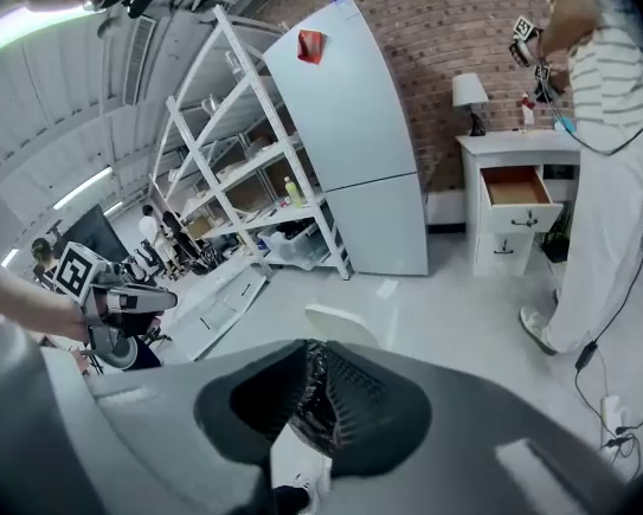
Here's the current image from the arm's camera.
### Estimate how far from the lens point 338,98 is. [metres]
0.65 m

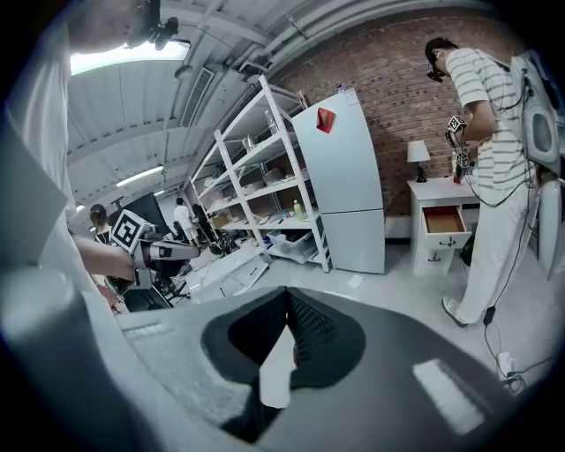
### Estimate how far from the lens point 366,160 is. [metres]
0.77 m

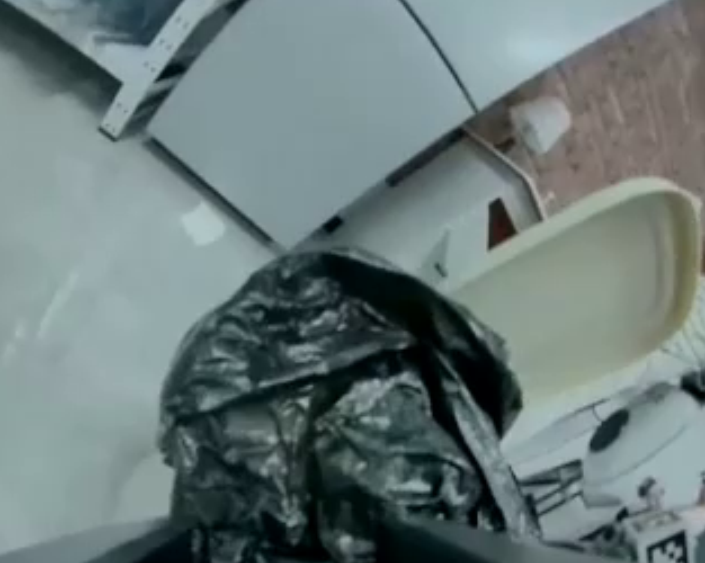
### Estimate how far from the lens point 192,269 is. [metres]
0.72 m

